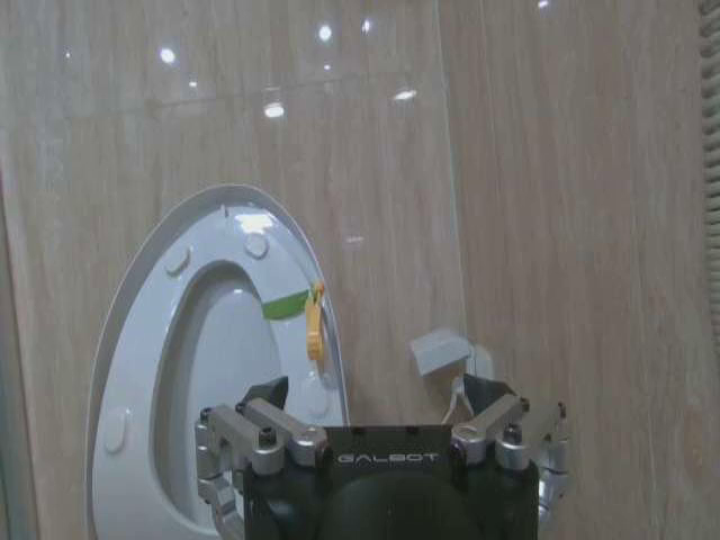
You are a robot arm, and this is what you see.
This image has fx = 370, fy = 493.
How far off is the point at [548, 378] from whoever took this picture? 61.6cm
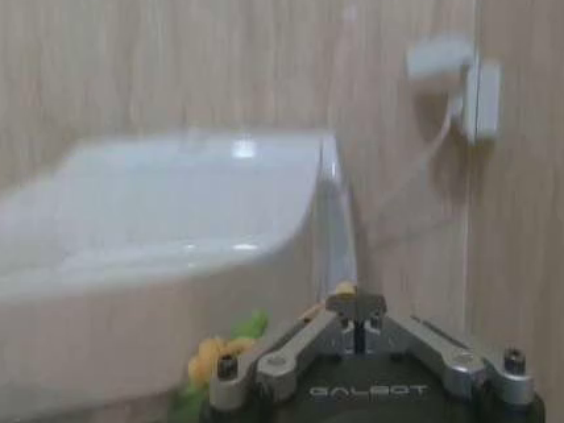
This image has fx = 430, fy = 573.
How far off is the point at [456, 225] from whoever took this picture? 77.3cm
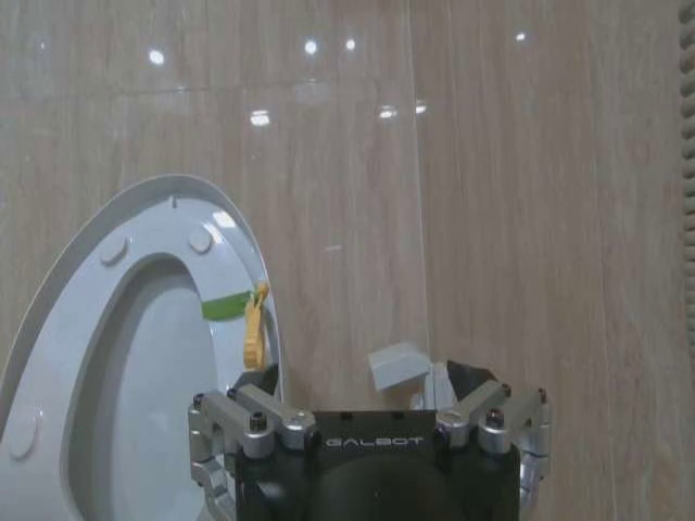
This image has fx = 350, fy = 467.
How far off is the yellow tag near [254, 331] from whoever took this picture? 44.8cm
